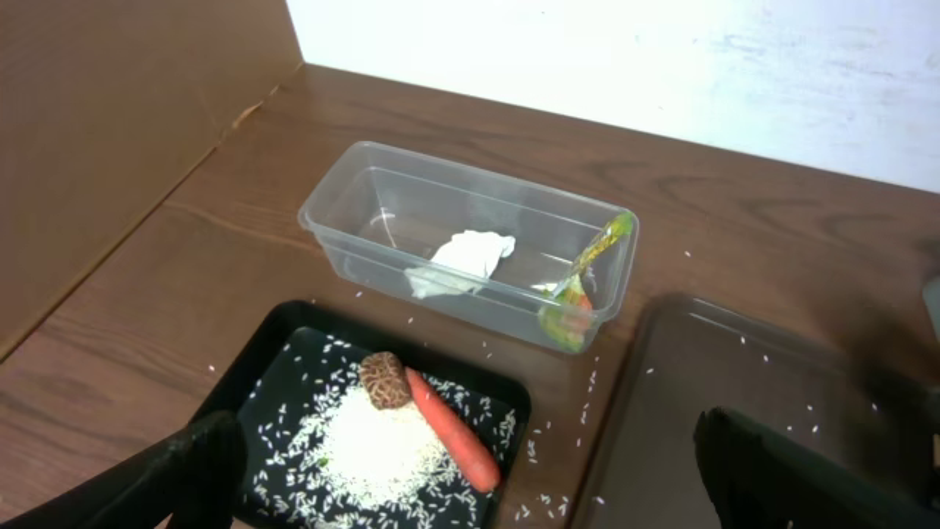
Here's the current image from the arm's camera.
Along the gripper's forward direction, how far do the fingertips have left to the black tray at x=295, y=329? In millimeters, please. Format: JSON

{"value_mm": 342}

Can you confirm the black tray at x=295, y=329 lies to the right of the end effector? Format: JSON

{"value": false}

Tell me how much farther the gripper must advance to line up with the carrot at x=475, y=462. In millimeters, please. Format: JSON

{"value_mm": 212}

